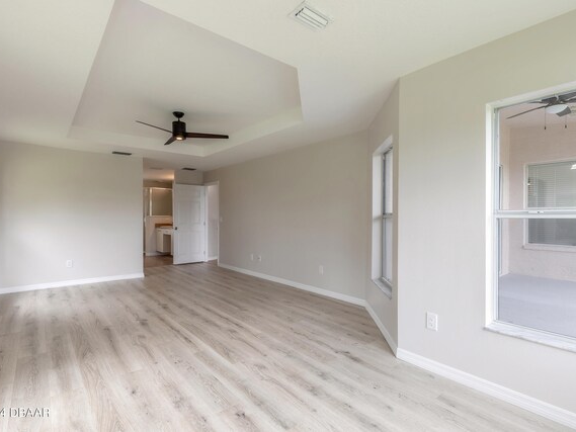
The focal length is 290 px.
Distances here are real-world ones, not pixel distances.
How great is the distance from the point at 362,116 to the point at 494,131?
160cm

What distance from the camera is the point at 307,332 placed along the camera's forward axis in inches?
122

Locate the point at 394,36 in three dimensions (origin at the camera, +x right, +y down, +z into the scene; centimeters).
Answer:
(70, -117, 191)

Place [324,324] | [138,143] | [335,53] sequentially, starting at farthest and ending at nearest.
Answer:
[138,143]
[324,324]
[335,53]

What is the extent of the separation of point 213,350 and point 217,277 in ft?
10.5

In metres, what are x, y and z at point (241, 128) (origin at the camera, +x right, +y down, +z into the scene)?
(-0.72, -1.35, 4.58)

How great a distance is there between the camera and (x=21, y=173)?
4763 millimetres

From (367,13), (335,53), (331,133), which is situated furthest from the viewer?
(331,133)

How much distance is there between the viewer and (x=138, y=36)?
2.20 m

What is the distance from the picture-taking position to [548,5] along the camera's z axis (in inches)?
63.6

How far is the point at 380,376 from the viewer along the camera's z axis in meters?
2.24

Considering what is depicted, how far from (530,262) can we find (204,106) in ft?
11.7

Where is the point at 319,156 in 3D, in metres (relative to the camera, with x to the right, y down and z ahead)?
(0.49, -0.93, 4.56)

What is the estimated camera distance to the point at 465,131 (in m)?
2.10

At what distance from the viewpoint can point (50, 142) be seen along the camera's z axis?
184 inches

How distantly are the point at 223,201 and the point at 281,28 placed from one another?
537 centimetres

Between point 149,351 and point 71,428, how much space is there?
3.14 ft

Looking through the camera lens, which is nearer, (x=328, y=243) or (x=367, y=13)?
(x=367, y=13)

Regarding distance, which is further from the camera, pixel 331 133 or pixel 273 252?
pixel 273 252

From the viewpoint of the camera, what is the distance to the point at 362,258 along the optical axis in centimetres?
395

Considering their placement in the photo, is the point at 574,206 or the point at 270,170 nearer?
the point at 574,206

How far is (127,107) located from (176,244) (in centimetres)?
420

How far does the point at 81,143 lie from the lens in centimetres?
466
